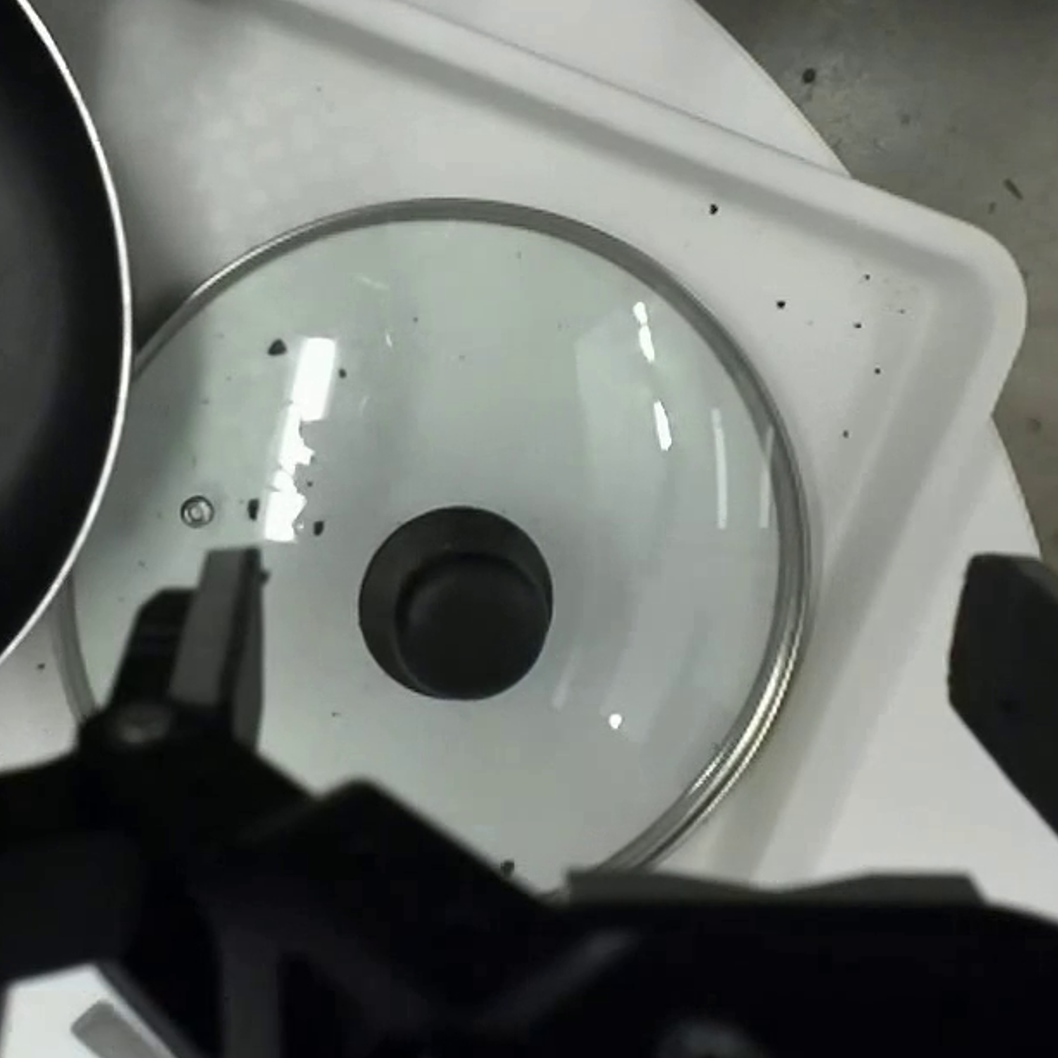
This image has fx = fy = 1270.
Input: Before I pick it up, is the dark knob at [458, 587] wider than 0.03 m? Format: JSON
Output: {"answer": true}
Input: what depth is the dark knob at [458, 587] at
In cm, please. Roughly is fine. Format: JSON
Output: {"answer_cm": 38}
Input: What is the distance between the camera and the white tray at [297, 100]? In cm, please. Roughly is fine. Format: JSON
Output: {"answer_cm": 40}
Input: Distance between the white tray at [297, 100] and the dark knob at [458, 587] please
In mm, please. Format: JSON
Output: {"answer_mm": 160}
